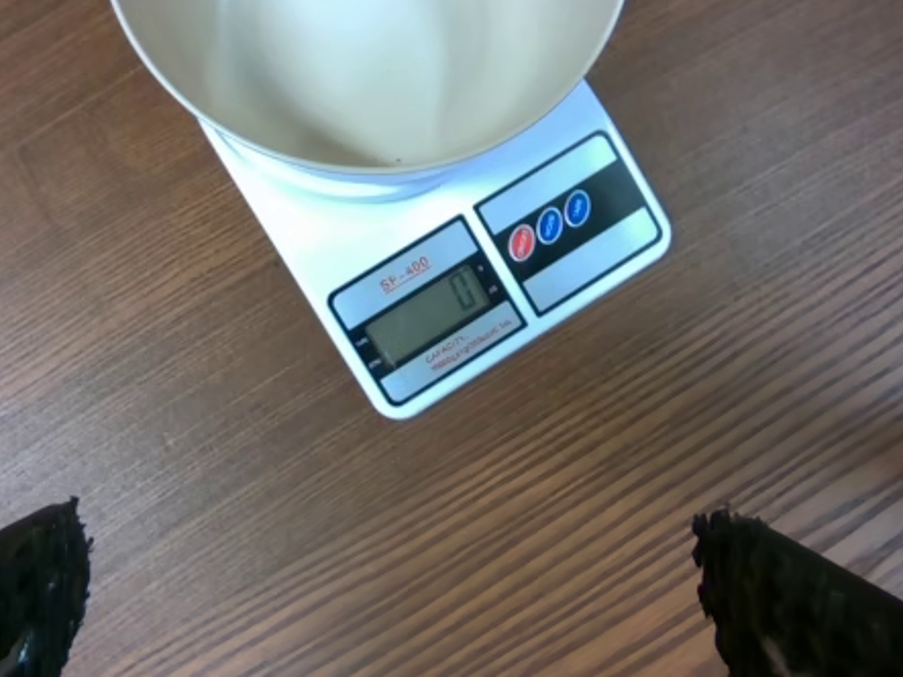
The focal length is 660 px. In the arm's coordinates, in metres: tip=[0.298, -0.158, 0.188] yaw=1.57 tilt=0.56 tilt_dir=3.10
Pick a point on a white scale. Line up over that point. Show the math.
White scale: pixel (441, 272)
Going straight down, the gripper lands at: (393, 431)
Offset right in the picture ≈ 0.019 m
Offset up in the picture ≈ 0.068 m
Picture right, in the arm's axes = (cos(yaw), sin(yaw)) = (cos(1.57), sin(1.57)) = (0.001, 1.000)
Picture up, in the arm's axes = (-sin(yaw), cos(yaw)) = (-1.000, 0.001)
Move = offset right × picture right + offset up × picture up = 0.019 × (0.001, 1.000) + 0.068 × (-1.000, 0.001) = (-0.068, 0.019) m
Target = tip + move = (0.298, -0.158) + (-0.068, 0.019) = (0.230, -0.139) m
Distance to move = √((-0.068)² + 0.019²) = 0.071 m
Already lined up (within 0.02 m)? 0.071 ≥ 0.02, so no
